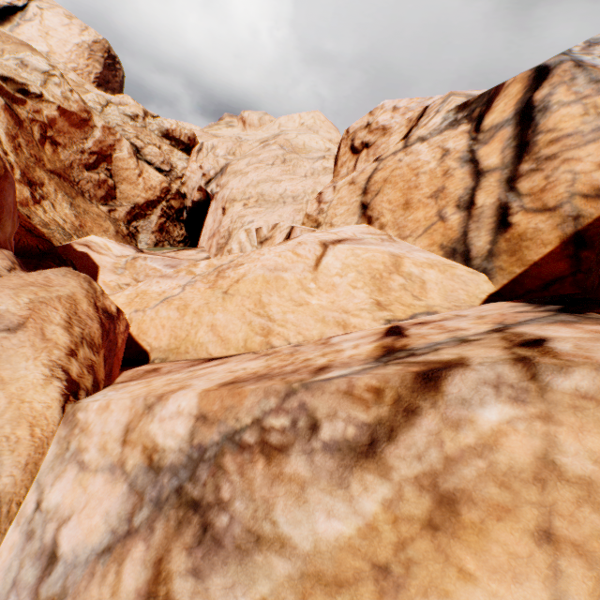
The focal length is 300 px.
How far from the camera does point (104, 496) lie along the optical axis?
293 centimetres

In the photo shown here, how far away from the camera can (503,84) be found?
916cm

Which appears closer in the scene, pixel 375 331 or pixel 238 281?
pixel 375 331

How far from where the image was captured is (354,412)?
8.17ft

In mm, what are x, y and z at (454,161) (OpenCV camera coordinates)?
(4976, -4462, 9680)

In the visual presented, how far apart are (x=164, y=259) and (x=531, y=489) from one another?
1432cm

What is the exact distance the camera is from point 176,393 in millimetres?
3555

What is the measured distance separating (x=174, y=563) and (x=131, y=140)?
1062 inches

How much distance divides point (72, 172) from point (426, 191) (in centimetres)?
2018

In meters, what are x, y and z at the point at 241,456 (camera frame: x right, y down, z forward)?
(-0.52, 1.37, 2.64)

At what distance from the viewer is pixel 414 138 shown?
37.6 ft

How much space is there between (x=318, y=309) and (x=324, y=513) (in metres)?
5.77

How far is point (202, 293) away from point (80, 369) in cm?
459

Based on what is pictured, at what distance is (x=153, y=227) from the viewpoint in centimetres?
2331

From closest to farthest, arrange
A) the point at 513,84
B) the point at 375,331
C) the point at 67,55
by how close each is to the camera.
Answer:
the point at 375,331
the point at 513,84
the point at 67,55

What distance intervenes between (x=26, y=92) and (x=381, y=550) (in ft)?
77.5

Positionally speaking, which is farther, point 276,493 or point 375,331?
point 375,331

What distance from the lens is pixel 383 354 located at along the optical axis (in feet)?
11.3

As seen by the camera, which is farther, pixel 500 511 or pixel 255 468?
pixel 255 468

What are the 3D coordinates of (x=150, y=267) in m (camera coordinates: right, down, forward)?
(-6.67, -1.44, 13.39)

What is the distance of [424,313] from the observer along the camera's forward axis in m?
7.31

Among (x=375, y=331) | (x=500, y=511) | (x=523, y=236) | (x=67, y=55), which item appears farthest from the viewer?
(x=67, y=55)

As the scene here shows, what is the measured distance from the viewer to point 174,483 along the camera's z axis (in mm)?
2721
